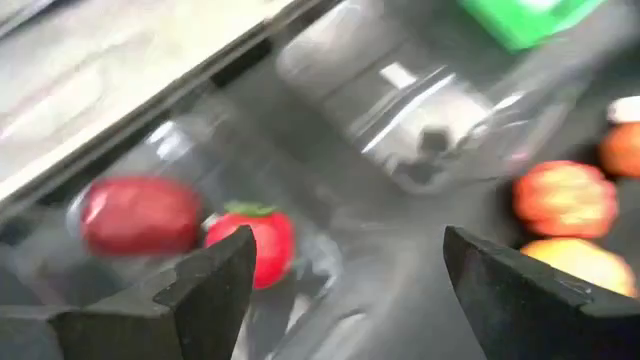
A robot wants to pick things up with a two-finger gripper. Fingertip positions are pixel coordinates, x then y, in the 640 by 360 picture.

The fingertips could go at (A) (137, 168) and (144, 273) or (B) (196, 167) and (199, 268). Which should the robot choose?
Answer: A

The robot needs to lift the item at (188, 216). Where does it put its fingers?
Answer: [[140, 270], [150, 169]]

